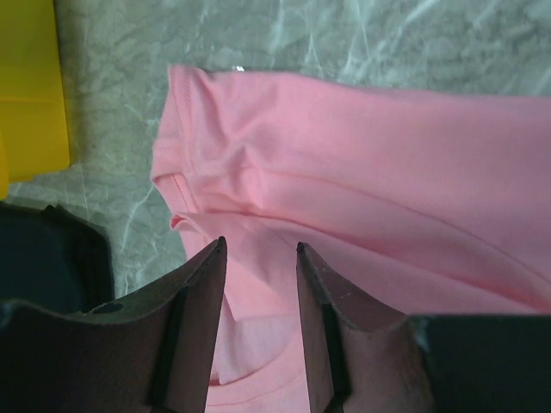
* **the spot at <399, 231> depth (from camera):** 152 millimetres.
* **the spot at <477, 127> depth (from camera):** 133 millimetres.
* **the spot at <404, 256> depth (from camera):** 153 millimetres.
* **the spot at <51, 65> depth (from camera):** 226 millimetres.
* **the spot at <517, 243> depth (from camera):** 133 millimetres.
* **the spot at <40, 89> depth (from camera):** 219 millimetres.
